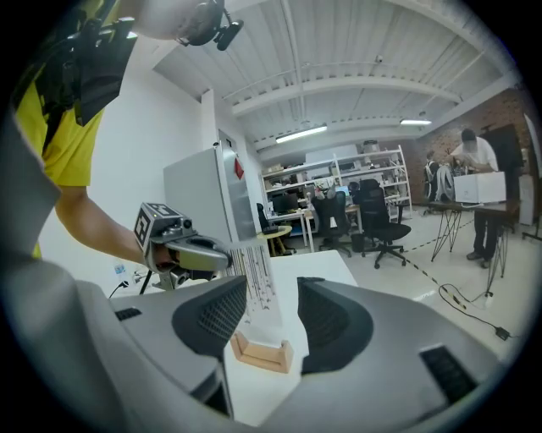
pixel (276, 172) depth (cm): 319
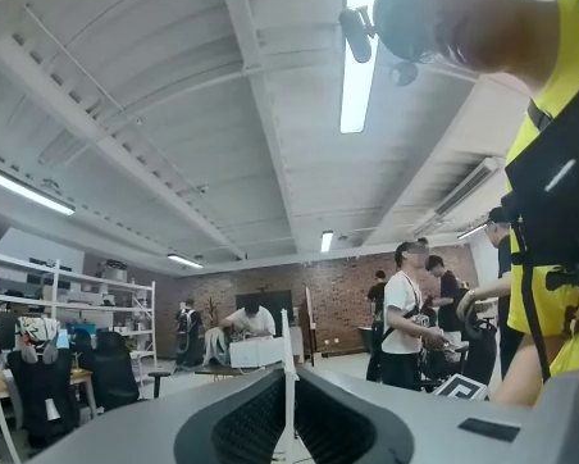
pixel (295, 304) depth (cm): 454
